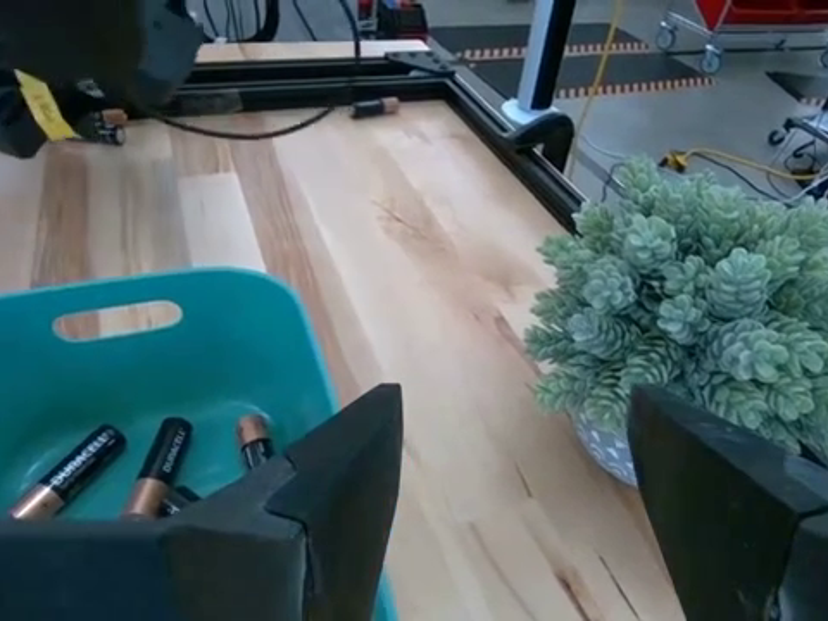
Prompt: If the box drawn around the copper-topped Duracell battery seen at x=66, y=480 is expanded until it covers the plant too, which vertical edge of the box stays where it was, the left or right one?
Response: Left.

Prompt: Which way, left or right in the image, would the copper-topped Duracell battery seen at x=66, y=480 be shoved if the plant were pushed straight into it?
Response: Left.

